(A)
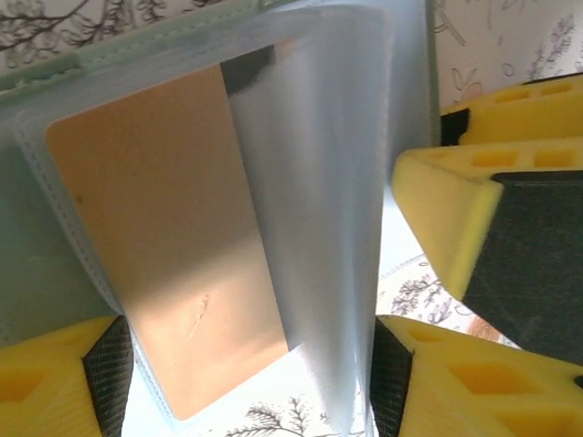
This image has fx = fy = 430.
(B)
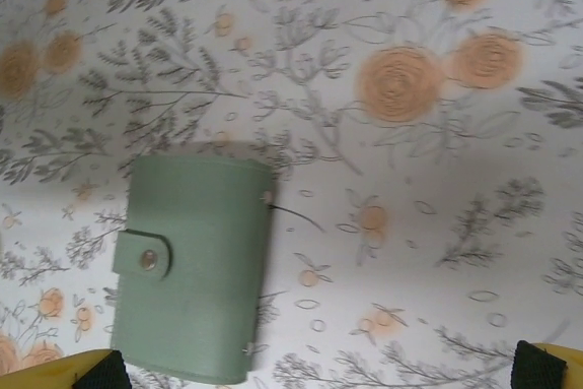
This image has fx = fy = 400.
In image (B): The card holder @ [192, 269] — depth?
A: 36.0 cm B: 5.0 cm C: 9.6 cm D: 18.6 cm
D
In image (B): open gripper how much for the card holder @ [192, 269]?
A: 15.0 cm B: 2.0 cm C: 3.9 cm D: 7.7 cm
D
